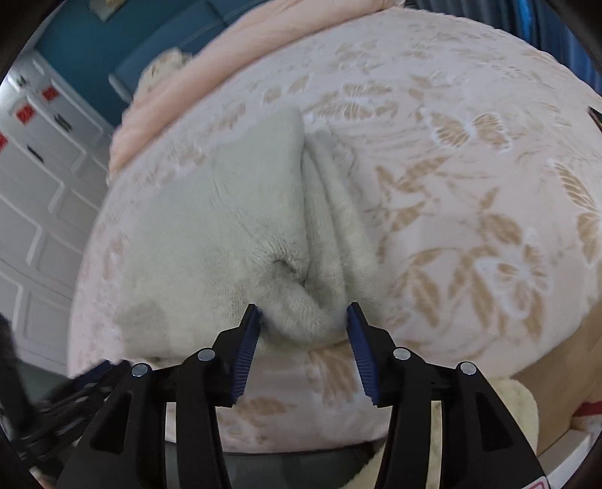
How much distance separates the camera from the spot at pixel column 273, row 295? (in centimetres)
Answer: Around 13.1 centimetres.
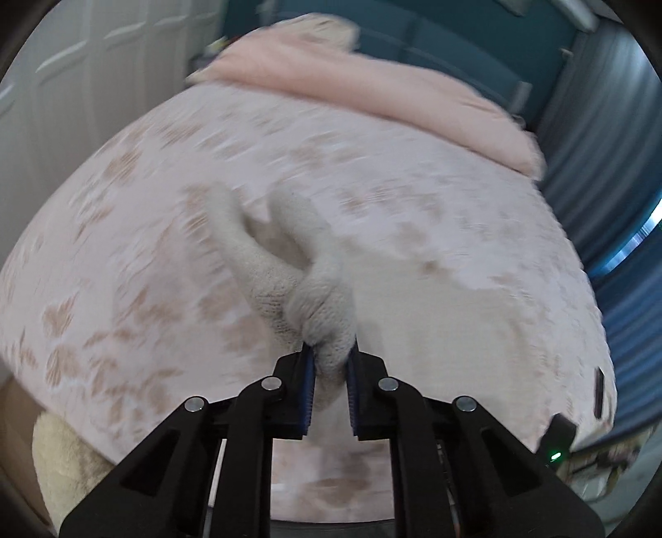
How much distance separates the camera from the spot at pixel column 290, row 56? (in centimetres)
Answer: Around 67.2 centimetres.
